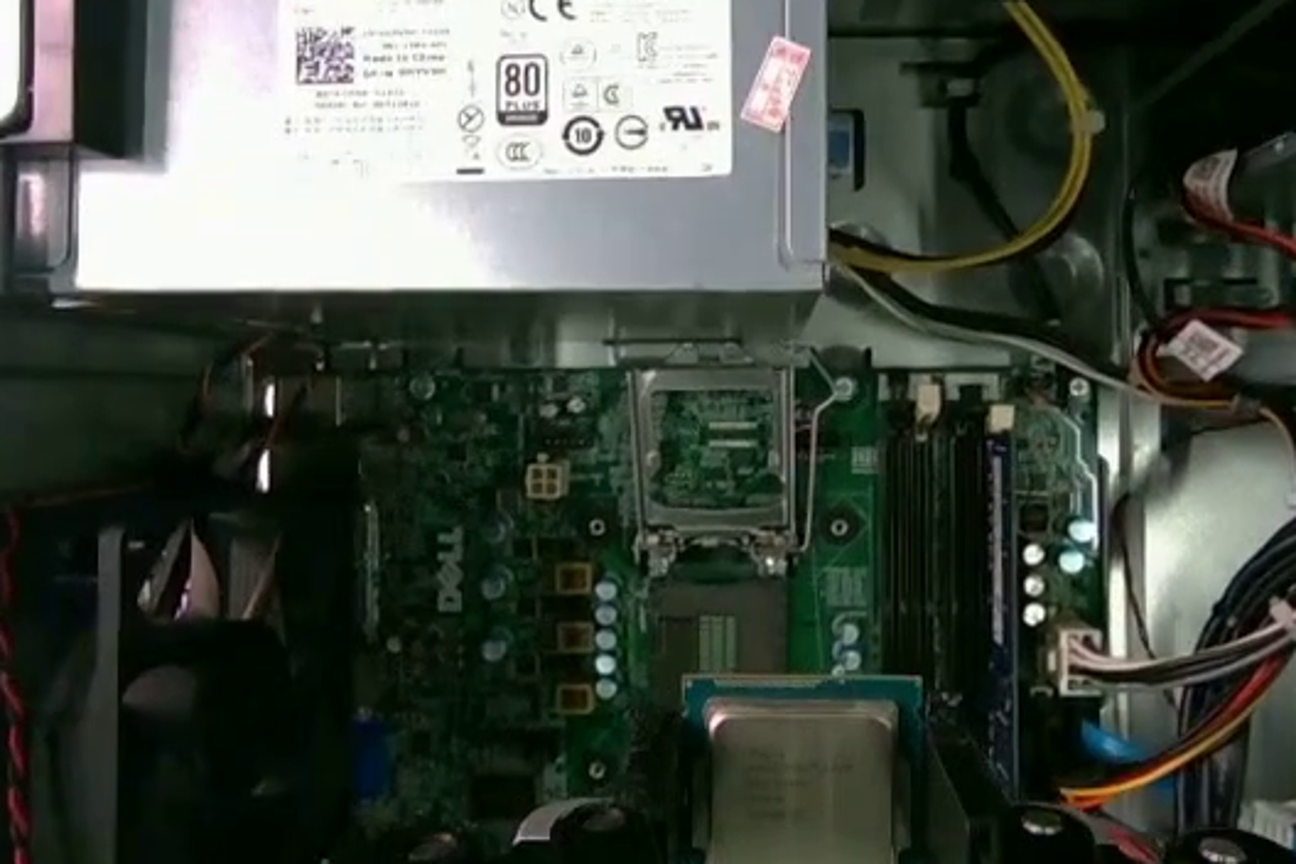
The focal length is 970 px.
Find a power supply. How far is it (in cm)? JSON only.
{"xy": [452, 62], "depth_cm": 16.4}
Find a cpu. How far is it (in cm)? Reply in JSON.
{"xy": [803, 798], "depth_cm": 14.8}
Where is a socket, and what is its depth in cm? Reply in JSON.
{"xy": [705, 627], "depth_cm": 29.9}
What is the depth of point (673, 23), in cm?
16.4
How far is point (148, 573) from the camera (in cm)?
17.0
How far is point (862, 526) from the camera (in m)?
0.302
